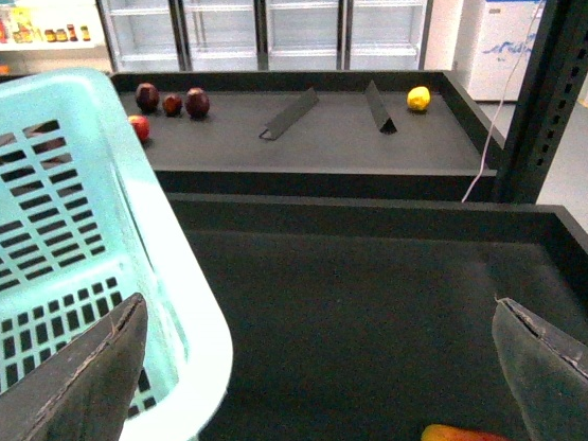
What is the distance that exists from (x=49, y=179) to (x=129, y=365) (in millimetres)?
310

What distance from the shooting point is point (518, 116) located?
0.754 m

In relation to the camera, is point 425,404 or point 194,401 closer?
point 194,401

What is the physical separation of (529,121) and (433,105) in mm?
690

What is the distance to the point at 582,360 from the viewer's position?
77mm

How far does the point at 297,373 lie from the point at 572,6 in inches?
25.84

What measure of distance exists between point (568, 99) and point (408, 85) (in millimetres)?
875

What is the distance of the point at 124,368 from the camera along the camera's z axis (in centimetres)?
8.6

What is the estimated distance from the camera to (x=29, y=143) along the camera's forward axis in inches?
12.50

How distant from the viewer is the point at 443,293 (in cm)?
69.2

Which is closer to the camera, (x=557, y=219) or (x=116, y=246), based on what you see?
(x=116, y=246)

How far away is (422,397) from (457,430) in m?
0.072

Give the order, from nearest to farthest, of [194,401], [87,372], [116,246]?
1. [87,372]
2. [194,401]
3. [116,246]

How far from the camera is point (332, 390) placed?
0.541 m

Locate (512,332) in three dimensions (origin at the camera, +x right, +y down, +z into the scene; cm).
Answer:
(4.8, 2.5, 9.4)

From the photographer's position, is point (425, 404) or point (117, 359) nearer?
point (117, 359)

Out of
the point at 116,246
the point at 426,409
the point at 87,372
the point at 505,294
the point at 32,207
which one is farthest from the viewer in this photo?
the point at 505,294

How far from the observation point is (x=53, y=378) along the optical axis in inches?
2.74

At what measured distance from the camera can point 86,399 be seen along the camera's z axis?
0.240ft

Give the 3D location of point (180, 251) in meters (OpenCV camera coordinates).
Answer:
(-0.054, 0.015, 0.201)

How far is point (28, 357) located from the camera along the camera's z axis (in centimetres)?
35.8

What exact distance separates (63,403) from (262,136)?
3.759ft

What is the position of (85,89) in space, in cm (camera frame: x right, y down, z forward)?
(-15.4, -9.6, 30.5)
